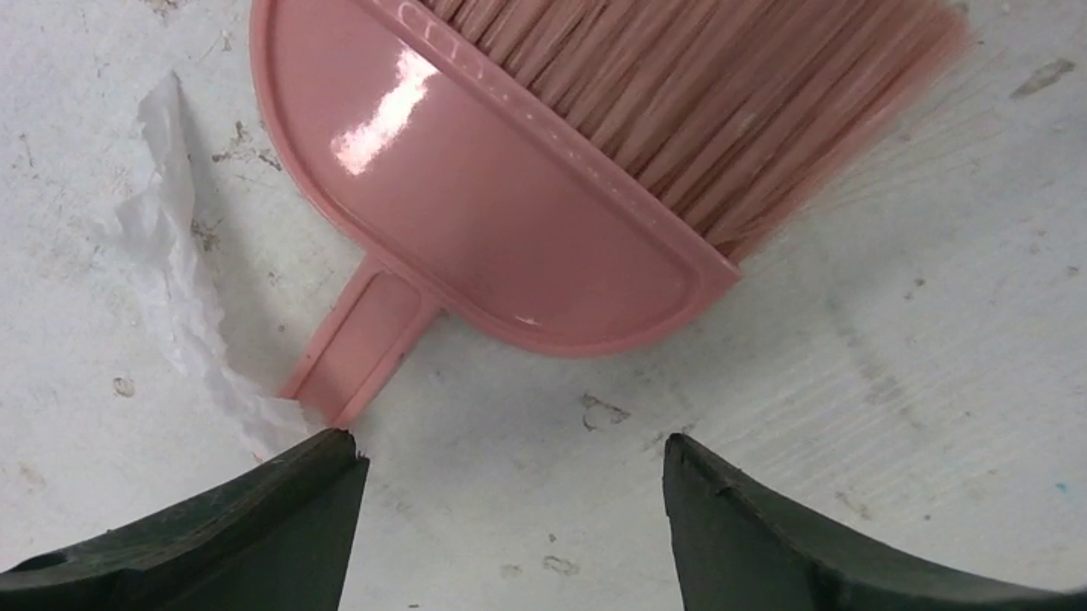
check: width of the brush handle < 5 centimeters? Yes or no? Yes.
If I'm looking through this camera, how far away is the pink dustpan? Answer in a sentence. It's about 16.0 centimeters away.
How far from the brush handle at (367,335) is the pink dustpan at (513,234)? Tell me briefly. Just about 5.0 centimeters.
